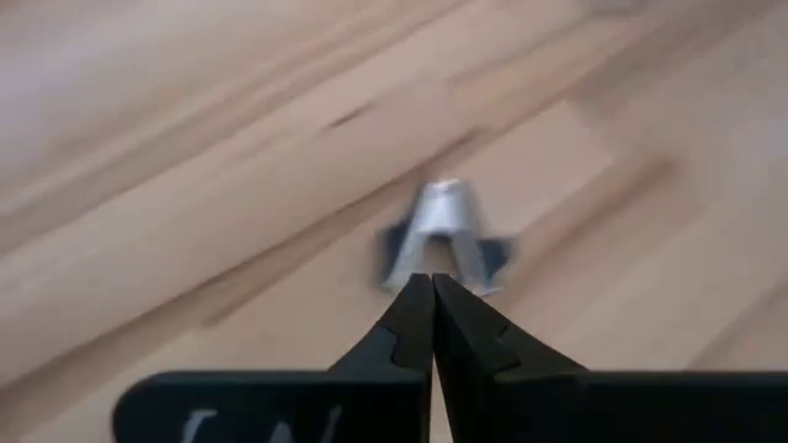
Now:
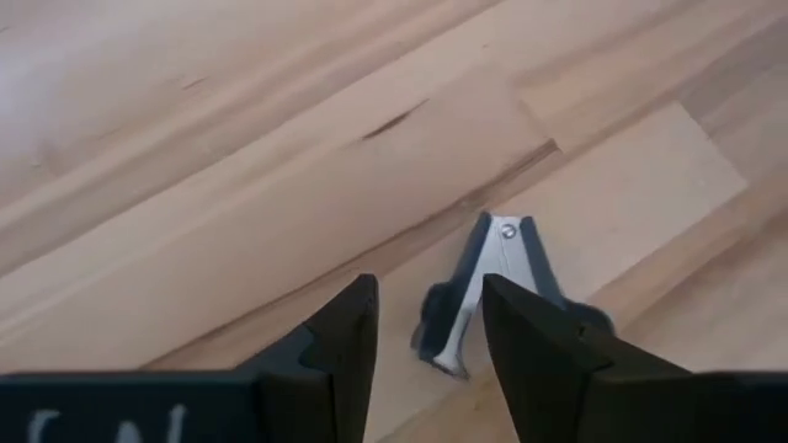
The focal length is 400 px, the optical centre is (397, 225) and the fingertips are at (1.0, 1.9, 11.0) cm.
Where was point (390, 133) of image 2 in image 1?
[351, 123]
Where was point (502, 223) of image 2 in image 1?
[441, 184]
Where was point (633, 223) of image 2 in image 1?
[538, 186]
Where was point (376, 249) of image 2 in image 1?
[344, 209]
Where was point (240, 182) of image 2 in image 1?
[228, 165]
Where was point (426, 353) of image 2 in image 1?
[375, 282]
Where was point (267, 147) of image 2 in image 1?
[249, 136]
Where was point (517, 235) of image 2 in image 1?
[455, 191]
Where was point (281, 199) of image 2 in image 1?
[264, 176]
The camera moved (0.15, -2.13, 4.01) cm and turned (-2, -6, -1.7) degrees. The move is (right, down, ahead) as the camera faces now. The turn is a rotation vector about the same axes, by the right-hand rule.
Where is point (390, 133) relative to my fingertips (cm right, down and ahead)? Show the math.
Same point in image 1: (351, 123)
Lens distortion: small
Corrected for the turn = (351, 123) rotated by (2, 6, 1.7) degrees = (396, 108)
Shift in y = 108 - 133 = -25 px
Pixels from centre = 108 - 225 = -117 px
Depth = (focal length * move down - pixels from centre * move ahead) / shift = (400 * (-2.13) - (-117) * 4.01) / (-25) = (-852 - (-469.17)) / (-25) = -382.83 / (-25) = 15.3 cm
Right of the camera = (x - centre x) * depth / focal length = (390 - 397) * 15.3 / 400 = -0.3 cm
Down from the camera = (y - centre y) * depth / focal length = (133 - 225) * 15.3 / 400 = -3.5 cm
From the fingertips = (right, down, depth) - fingertips = (-0.3, -3.5, 15.3) - (1.0, 1.9, 11.0) = (-1.3, -5.4, 4.3) cm
Between the fingers? no
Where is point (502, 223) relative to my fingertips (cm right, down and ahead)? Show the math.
Same point in image 1: (441, 184)
Lens distortion: small
Corrected for the turn = (441, 184) rotated by (2, 6, 1.7) degrees = (486, 171)
Shift in y = 171 - 223 = -52 px
Pixels from centre = 171 - 225 = -54 px
Depth = (focal length * move down - pixels from centre * move ahead) / shift = (400 * (-2.13) - (-54) * 4.01) / (-52) = (-852 - (-216.54)) / (-52) = -635.46 / (-52) = 12.2 cm
Right of the camera = (x - centre x) * depth / focal length = (502 - 397) * 12.2 / 400 = 3.2 cm
Down from the camera = (y - centre y) * depth / focal length = (223 - 225) * 12.2 / 400 = -0.1 cm
From the fingertips = (right, down, depth) - fingertips = (3.2, -0.1, 12.2) - (1.0, 1.9, 11.0) = (2.2, -2.0, 1.2) cm
Between the fingers? no
